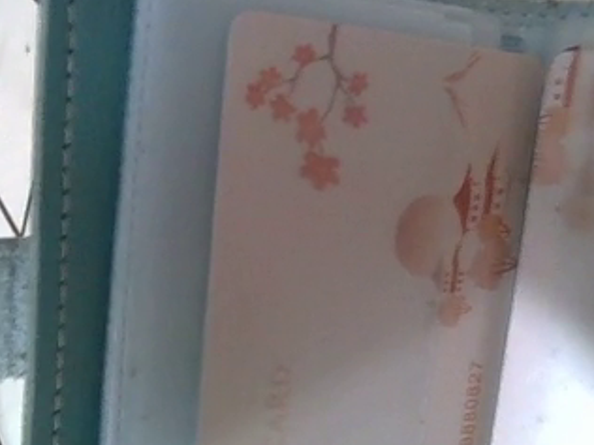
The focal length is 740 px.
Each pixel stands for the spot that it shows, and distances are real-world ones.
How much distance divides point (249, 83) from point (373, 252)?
0.030 metres

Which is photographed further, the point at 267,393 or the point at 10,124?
the point at 10,124

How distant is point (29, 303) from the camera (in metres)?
0.092

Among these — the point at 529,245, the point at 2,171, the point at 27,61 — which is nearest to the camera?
the point at 529,245

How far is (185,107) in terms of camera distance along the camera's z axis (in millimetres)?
91

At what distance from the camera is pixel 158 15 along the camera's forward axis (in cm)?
8.8

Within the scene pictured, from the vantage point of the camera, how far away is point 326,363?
10.7 cm

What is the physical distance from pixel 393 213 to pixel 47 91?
5.0 centimetres

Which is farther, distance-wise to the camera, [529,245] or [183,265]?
[529,245]

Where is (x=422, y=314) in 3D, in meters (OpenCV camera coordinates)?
(0.019, 0.014, 0.113)

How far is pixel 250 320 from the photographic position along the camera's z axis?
99 mm

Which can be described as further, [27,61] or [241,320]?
[27,61]

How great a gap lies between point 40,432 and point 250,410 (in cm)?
2.8

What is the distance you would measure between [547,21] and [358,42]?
46mm

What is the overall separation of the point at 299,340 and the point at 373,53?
4.0cm

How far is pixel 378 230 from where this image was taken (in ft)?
0.347

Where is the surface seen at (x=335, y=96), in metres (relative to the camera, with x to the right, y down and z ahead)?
(0.005, -0.016, 0.098)

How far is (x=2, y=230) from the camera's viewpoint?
35.3 centimetres

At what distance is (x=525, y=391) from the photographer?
122mm

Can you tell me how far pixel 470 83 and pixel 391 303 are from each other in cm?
3.4

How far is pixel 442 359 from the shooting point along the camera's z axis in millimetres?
118

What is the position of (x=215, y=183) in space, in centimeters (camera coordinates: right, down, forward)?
(-1.0, -0.5, 9.4)

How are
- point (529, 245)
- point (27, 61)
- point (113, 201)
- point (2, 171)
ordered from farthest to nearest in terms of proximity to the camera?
point (2, 171) → point (27, 61) → point (529, 245) → point (113, 201)
